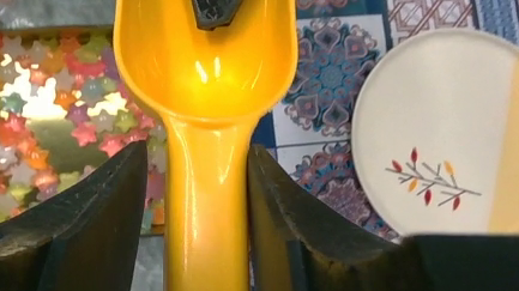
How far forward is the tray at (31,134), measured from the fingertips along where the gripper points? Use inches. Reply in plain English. About 6.0 inches.
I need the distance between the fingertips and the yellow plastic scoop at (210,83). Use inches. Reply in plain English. It's 1.7 inches.
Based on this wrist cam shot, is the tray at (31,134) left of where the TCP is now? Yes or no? Yes
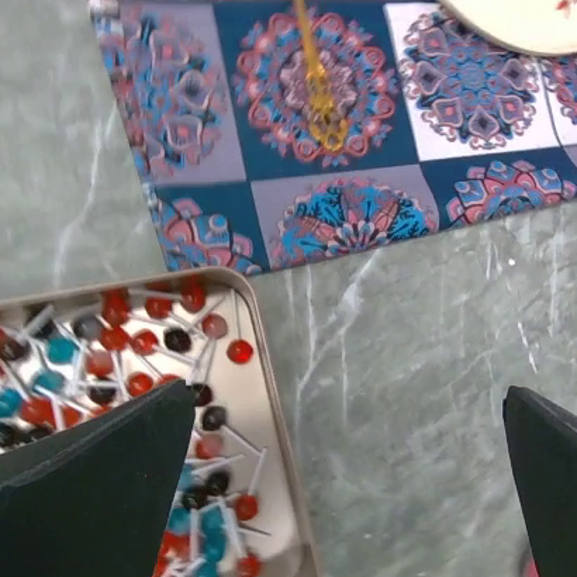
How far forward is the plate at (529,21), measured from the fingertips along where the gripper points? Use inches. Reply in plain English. About 14.1 inches.
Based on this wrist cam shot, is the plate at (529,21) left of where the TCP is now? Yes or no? No
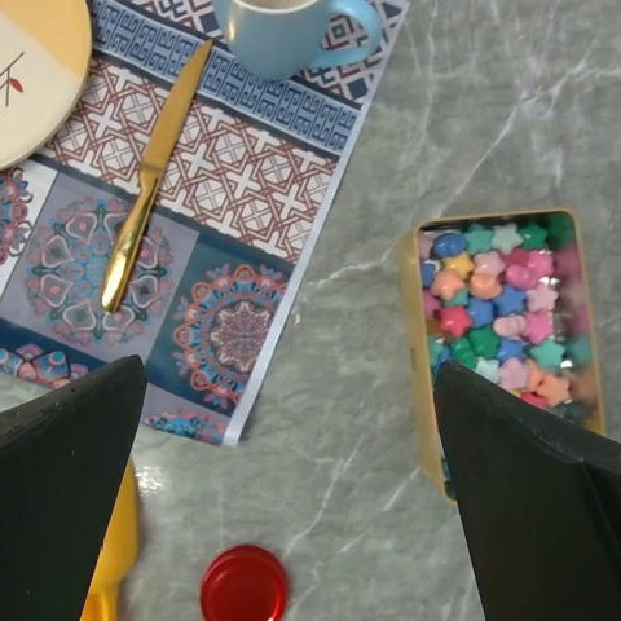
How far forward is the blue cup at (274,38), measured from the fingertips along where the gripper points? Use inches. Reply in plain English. About 9.9 inches.
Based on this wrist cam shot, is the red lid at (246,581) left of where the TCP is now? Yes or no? Yes
